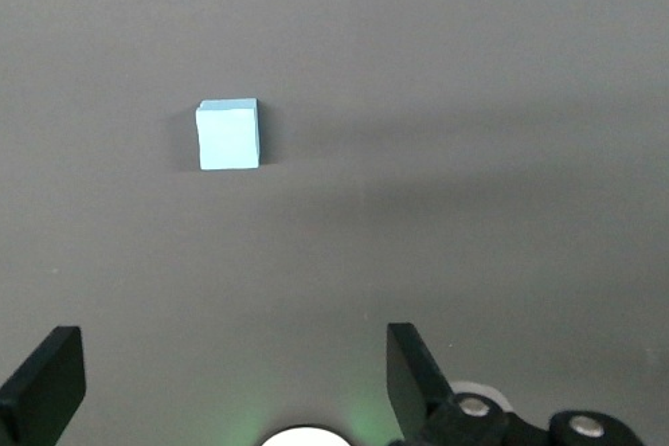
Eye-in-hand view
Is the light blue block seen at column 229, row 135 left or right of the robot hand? left
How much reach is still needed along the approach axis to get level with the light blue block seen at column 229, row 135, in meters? about 0.368 m
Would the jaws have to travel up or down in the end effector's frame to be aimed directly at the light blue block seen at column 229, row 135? up
